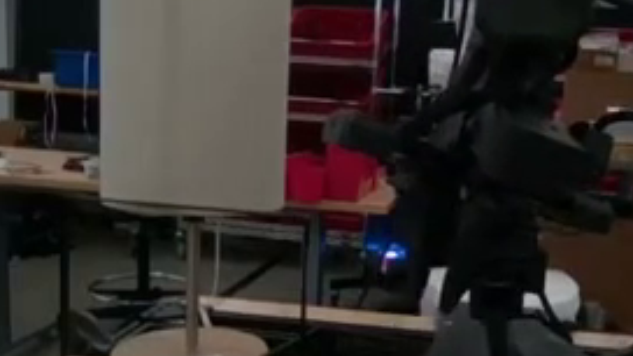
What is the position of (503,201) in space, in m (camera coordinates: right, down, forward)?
(0.104, 0.013, 0.410)

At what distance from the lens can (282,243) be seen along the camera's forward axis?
4164 millimetres

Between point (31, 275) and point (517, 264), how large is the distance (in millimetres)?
3831

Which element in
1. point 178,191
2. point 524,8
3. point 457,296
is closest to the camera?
point 524,8

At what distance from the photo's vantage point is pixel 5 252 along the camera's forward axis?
3.039 meters

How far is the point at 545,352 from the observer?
88 mm

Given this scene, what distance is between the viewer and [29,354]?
3138mm

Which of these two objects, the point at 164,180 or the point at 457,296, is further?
the point at 164,180

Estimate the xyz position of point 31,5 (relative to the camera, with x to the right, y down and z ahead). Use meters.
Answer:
(-1.717, -1.046, 5.041)

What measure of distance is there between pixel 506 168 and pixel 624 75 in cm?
224.0

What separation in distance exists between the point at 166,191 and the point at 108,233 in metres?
3.974

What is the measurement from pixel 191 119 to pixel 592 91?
2.044 meters

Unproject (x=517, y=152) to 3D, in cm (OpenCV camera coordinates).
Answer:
(10.4, -1.3, 38.0)

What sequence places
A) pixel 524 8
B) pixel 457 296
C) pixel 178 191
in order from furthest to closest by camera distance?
pixel 178 191 > pixel 457 296 > pixel 524 8

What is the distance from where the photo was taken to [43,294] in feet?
12.034

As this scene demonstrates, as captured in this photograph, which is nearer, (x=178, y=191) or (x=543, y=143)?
(x=543, y=143)

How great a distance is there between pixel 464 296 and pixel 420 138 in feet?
0.382

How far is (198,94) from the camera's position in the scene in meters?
0.644

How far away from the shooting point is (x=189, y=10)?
0.637m

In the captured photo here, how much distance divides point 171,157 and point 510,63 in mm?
344

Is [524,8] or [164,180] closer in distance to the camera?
[524,8]

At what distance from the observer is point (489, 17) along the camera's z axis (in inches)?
14.34

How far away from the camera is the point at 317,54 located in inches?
151.04
